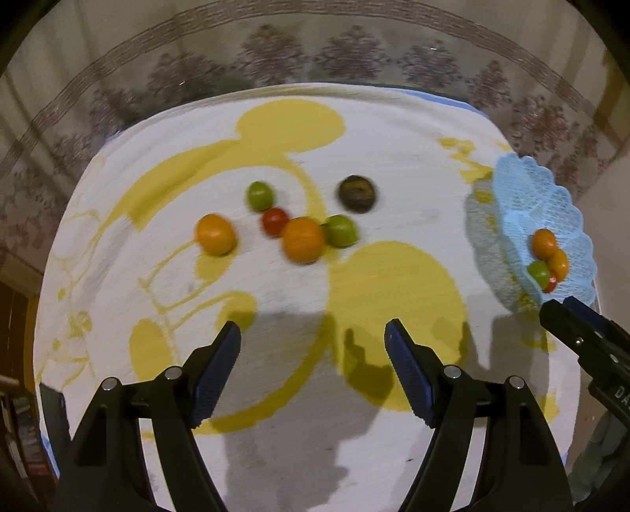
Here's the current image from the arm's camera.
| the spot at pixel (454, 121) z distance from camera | 28.5 centimeters |
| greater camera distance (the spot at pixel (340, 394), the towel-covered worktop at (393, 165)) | The towel-covered worktop at (393, 165) |
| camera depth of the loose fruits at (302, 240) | 19.6 centimeters |
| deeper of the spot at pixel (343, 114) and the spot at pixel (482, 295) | The spot at pixel (343, 114) |
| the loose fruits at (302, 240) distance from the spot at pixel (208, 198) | 13.0 centimeters |
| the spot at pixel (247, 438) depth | 15.9 centimeters |
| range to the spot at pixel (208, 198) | 24.6 centimeters |
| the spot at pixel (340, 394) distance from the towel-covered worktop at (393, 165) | 24.6 centimeters |
